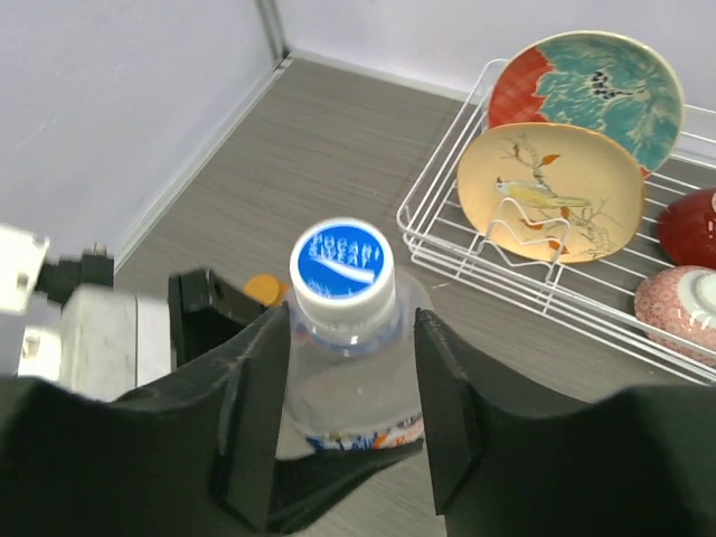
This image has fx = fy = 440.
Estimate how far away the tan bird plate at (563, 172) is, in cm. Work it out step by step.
Actual span: about 19.1 cm
Edge pixels: (456, 183), (643, 200)
Span in pixels = sqrt((643 - 456)^2 + (200 - 183)^2) = 188 px
Distance from the camera = focal length * actual span / span in pixels = 440 * 19.1 / 188 = 44.7 cm
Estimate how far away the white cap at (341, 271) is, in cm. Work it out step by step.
Actual span: about 3.4 cm
Edge pixels: (336, 218), (349, 335)
Span in pixels = sqrt((349 - 336)^2 + (335 - 218)^2) = 118 px
Distance from the camera = focal length * actual span / span in pixels = 440 * 3.4 / 118 = 12.7 cm
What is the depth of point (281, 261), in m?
0.61
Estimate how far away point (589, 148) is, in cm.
41.5
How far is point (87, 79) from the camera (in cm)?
56.0
